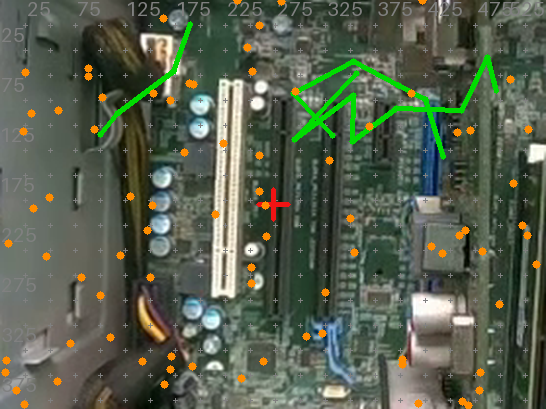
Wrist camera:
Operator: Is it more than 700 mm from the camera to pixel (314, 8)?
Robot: no
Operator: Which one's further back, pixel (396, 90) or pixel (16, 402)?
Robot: Depth comparison of pixel (396, 90) and pixel (16, 402): the farther is pixel (396, 90).
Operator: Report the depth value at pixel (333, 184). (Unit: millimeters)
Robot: Looking through the camera, pixel (333, 184) is about 314 mm away.
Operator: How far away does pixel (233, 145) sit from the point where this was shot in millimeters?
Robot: Pixel (233, 145) appears at a camera distance of 308 mm.
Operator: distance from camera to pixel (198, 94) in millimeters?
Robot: The distance from the camera to pixel (198, 94) comes out to 318 mm.
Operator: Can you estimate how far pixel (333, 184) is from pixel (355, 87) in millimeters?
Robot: In the real scene, pixel (355, 87) and pixel (333, 184) are separated by 41 mm, point to point.
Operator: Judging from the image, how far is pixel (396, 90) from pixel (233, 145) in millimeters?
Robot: A straight line from pixel (396, 90) to pixel (233, 145) would be 69 mm long.
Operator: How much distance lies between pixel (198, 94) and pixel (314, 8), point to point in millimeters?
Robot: Pixel (198, 94) and pixel (314, 8) are 58 mm apart.
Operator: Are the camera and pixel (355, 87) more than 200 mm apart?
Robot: yes
